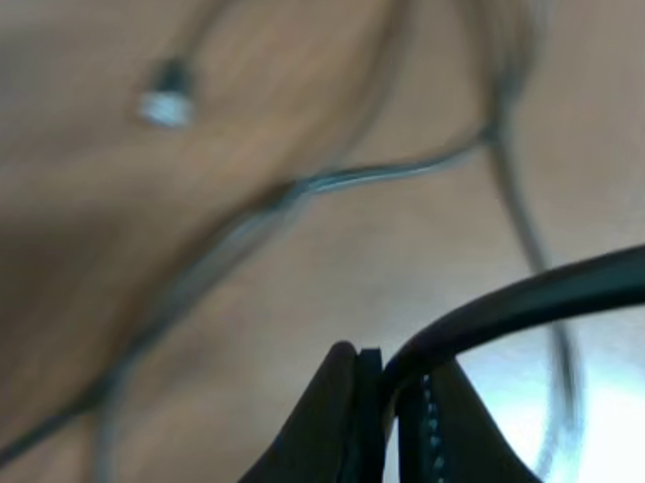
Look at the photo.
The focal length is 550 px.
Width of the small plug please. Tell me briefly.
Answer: The real width of the small plug is roughly 0.8 inches.
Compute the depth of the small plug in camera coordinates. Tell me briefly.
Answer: The depth of the small plug is 9.7 inches.
